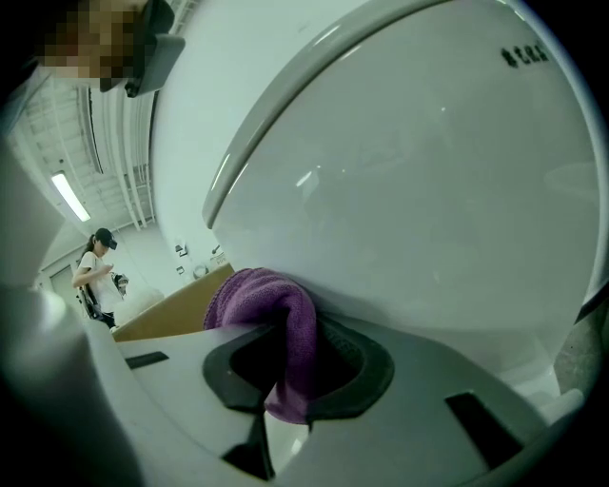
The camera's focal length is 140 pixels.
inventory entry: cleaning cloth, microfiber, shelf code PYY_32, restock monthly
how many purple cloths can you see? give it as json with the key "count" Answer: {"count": 1}
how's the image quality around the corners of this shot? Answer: dark and vignetted, with fisheye distortion
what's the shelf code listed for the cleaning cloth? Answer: PYY_32
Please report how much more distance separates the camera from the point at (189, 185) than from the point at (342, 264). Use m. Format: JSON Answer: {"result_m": 0.608}
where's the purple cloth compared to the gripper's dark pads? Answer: the purple cloth is held between the gripper's dark pads.
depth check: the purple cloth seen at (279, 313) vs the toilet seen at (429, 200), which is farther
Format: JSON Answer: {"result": "purple cloth"}
